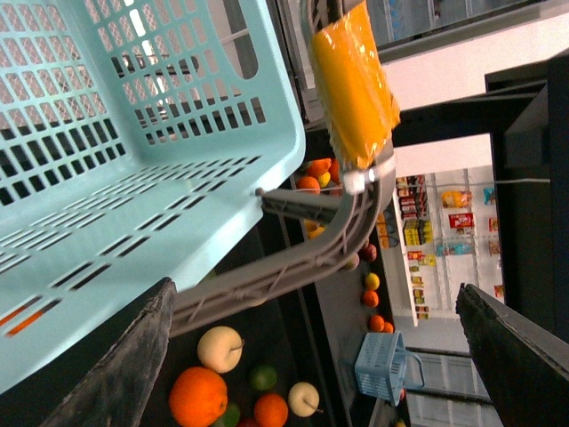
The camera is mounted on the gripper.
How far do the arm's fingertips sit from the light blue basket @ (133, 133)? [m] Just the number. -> 0.355
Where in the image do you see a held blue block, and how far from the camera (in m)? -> not visible
